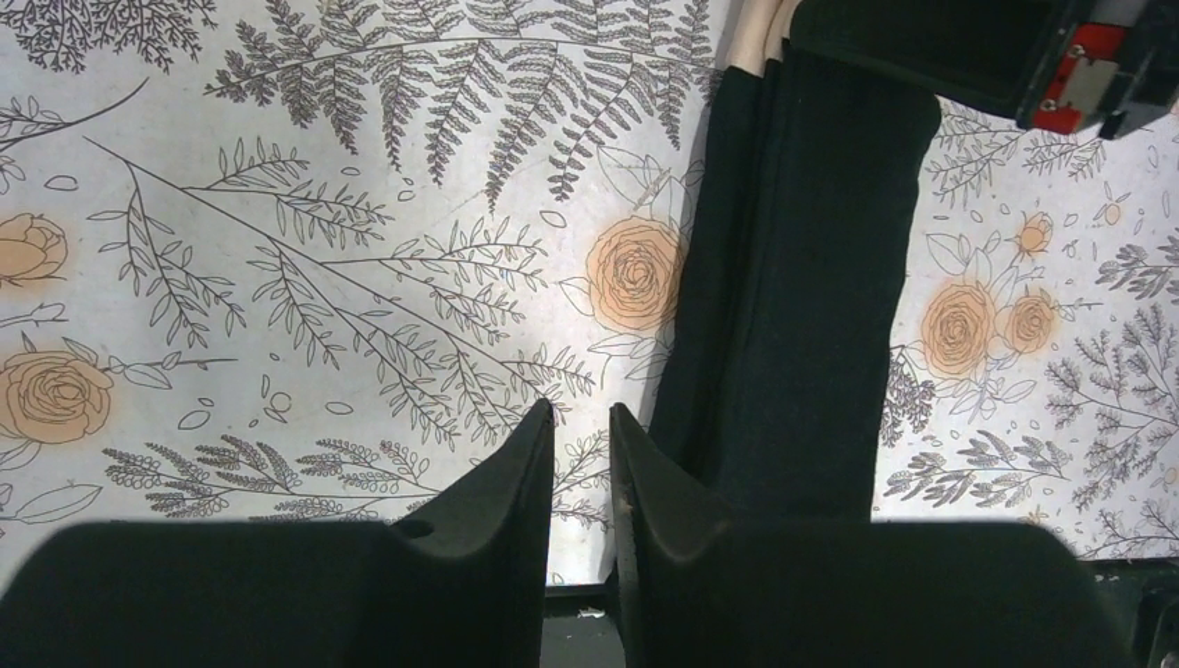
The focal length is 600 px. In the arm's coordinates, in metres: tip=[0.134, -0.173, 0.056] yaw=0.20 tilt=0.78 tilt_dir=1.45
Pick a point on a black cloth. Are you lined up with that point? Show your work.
Black cloth: pixel (772, 434)
Where the gripper would land, going straight down: (538, 374)
Gap right in the image ≈ 0.077 m
Gap up in the image ≈ -0.023 m
Image right, in the arm's axes = (cos(yaw), sin(yaw)) = (cos(0.20), sin(0.20)) = (0.980, 0.199)
Image up, in the arm's axes = (-sin(yaw), cos(yaw)) = (-0.199, 0.980)
Move = gap right × image right + gap up × image up = 0.077 × (0.980, 0.199) + (-0.023) × (-0.199, 0.980) = (0.080, -0.007) m
Goal = tip + move = (0.134, -0.173) + (0.080, -0.007) = (0.214, -0.180) m
Distance to move = √(0.080² + (-0.007)²) = 0.080 m
Lined up (within 0.02 m)? 0.080 ≥ 0.02, so no
